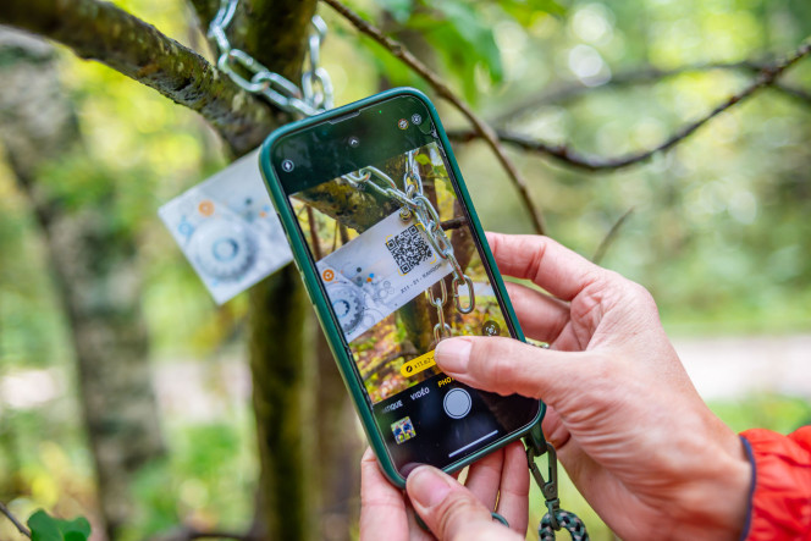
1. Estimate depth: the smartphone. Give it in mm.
I'd say 240 millimeters.
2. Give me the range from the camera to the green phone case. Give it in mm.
Around 229 millimeters.
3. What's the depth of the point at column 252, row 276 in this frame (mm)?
244 millimeters.
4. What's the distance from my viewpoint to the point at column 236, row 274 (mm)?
About 244 millimeters.
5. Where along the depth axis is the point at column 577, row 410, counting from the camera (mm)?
It's 219 millimeters away.
